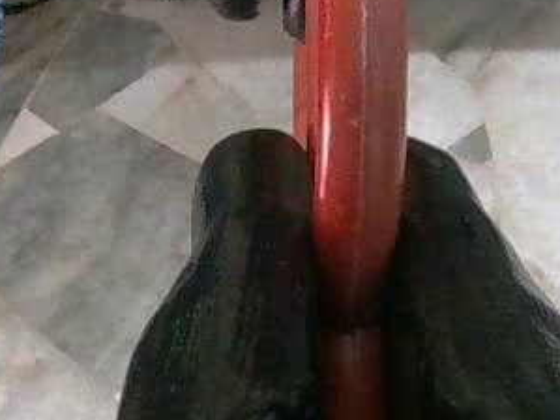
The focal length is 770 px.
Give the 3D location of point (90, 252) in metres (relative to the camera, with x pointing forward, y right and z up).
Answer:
(1.022, -0.252, -0.055)

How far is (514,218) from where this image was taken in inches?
33.18

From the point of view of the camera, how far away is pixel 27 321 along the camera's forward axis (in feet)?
3.313

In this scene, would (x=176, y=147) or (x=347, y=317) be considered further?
(x=176, y=147)

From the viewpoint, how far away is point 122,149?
3.566 feet

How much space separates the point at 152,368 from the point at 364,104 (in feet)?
0.094

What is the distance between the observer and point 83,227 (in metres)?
1.045

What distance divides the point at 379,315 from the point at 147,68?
111.7 cm

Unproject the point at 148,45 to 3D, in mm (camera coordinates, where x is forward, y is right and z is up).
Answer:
(1167, -205, 256)

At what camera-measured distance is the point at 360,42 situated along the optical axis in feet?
0.218

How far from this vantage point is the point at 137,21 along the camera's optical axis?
120.1cm

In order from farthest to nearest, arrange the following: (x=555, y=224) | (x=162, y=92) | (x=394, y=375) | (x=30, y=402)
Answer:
(x=162, y=92), (x=30, y=402), (x=555, y=224), (x=394, y=375)

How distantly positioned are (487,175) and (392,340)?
2.758ft

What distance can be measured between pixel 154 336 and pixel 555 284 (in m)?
0.790

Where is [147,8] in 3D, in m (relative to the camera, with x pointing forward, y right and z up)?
(1.208, -0.216, 0.327)

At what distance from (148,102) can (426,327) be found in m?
1.082

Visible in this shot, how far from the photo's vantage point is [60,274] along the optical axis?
1024 millimetres

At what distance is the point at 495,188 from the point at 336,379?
0.832 meters

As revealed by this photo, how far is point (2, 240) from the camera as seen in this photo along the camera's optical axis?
109.0 centimetres

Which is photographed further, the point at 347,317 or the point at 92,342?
the point at 92,342

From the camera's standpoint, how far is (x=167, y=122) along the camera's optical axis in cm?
107.8

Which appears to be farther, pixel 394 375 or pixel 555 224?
pixel 555 224

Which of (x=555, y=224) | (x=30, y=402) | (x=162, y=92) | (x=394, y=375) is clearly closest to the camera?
(x=394, y=375)
